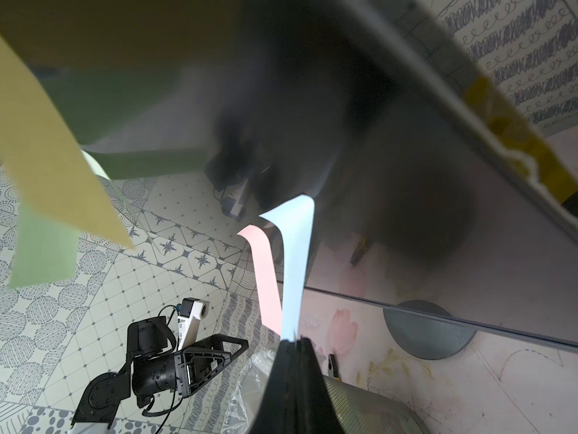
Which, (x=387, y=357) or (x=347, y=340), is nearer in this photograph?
(x=387, y=357)

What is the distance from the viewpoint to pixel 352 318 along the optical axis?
631mm

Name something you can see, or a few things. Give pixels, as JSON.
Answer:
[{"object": "blue sticky note", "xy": [296, 262]}]

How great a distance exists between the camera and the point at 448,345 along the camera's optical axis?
1.285 feet

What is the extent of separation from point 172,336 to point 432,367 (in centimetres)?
48.2

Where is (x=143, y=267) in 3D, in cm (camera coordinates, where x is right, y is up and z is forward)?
(-43.4, -14.0, 73.4)

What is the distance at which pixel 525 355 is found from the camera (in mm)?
322

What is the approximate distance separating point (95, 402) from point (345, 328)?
0.525 m

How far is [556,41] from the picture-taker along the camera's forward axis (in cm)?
30.5

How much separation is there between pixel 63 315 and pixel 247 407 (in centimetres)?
56.1

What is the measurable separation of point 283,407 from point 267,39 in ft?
0.258

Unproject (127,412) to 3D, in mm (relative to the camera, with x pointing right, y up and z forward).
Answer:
(-419, -473, 644)

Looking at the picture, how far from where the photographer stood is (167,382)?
1.438ft

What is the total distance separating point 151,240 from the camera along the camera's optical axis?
2.496ft

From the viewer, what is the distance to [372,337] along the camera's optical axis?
1.820 ft

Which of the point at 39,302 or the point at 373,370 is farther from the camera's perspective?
the point at 39,302

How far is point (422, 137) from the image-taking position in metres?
0.049

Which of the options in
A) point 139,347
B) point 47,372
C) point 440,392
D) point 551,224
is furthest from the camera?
point 47,372
